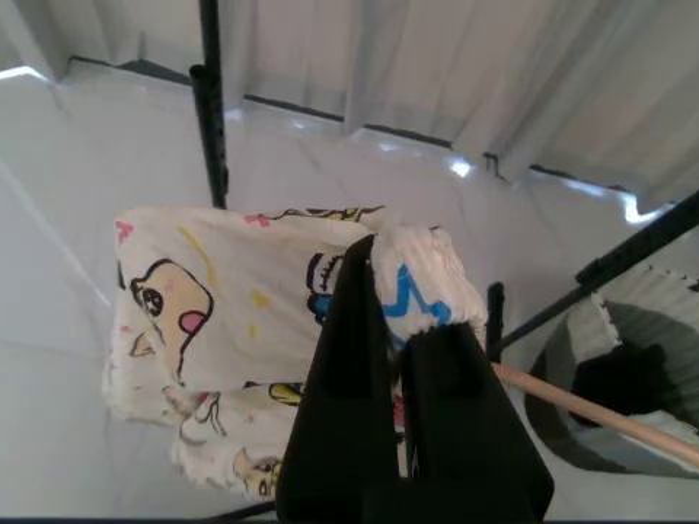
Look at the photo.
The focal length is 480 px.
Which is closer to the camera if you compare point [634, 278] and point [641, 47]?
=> point [634, 278]
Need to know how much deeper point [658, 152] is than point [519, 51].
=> 0.20 meters
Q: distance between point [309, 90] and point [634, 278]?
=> 1.06 meters
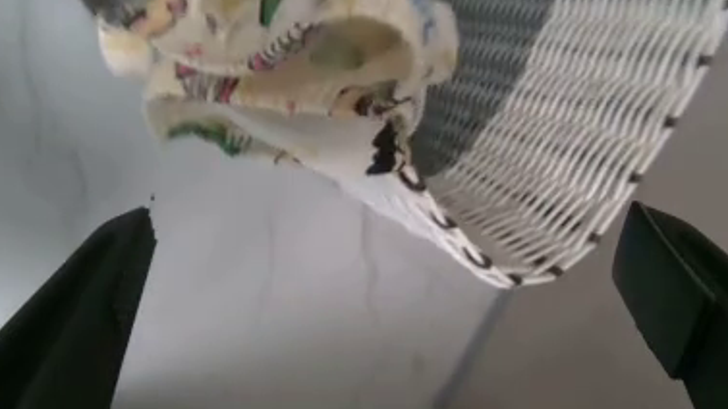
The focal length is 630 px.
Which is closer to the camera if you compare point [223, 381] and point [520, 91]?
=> point [520, 91]
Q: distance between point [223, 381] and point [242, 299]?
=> 0.11 meters
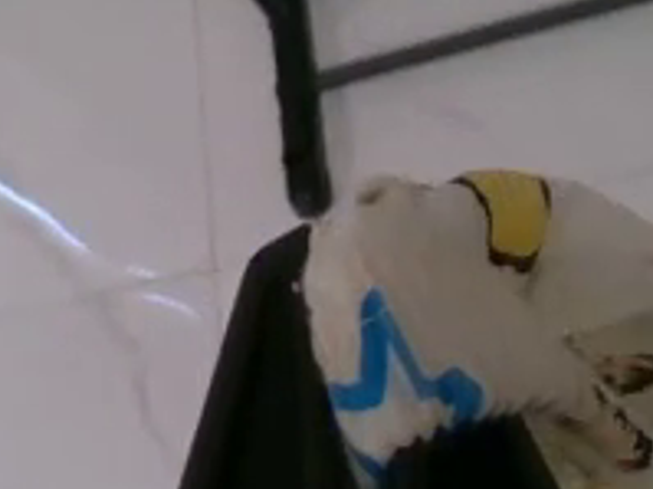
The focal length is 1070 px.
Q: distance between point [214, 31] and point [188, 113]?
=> 0.10 meters
